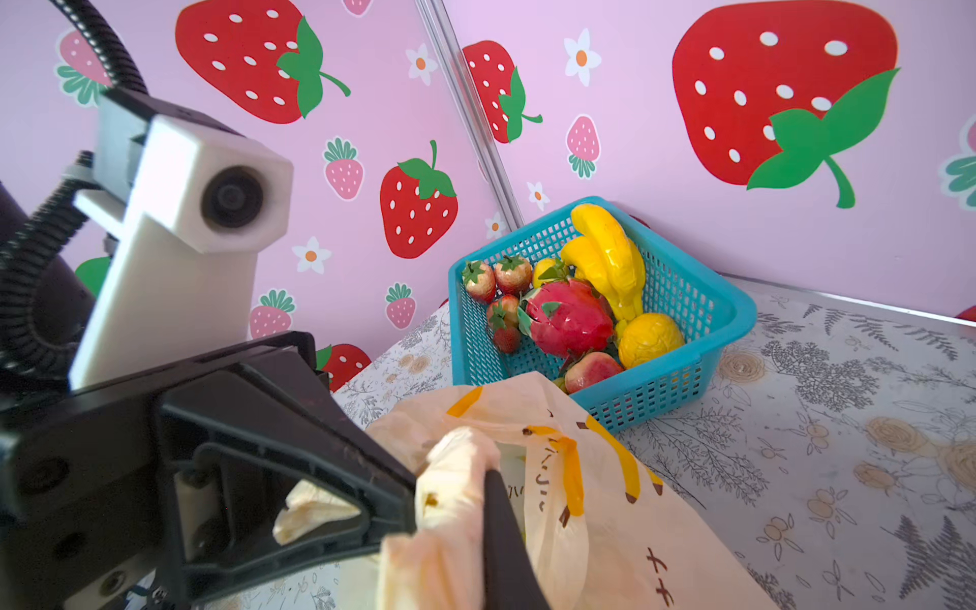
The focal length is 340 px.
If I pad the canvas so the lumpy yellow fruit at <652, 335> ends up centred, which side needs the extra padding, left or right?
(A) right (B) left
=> A
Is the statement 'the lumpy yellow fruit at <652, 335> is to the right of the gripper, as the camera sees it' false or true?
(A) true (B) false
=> A
